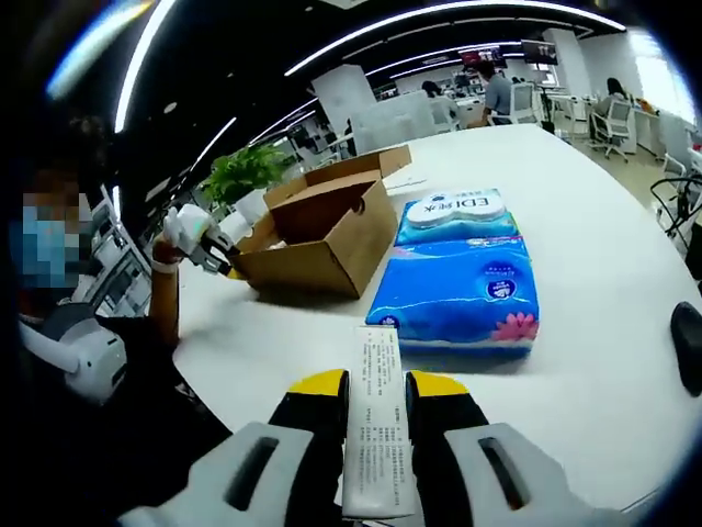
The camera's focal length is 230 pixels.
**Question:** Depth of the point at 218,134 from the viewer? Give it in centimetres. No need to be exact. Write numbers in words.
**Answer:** Three hundred eighty-two centimetres.

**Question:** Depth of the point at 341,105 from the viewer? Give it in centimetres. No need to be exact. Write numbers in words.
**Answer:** Four hundred fifty-two centimetres.

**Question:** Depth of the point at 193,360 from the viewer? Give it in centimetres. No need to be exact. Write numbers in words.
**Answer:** Thirty-two centimetres.

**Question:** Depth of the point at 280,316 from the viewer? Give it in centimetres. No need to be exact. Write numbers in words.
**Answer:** Thirty-two centimetres.

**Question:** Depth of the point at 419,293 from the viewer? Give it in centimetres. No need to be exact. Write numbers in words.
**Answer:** Eighteen centimetres.

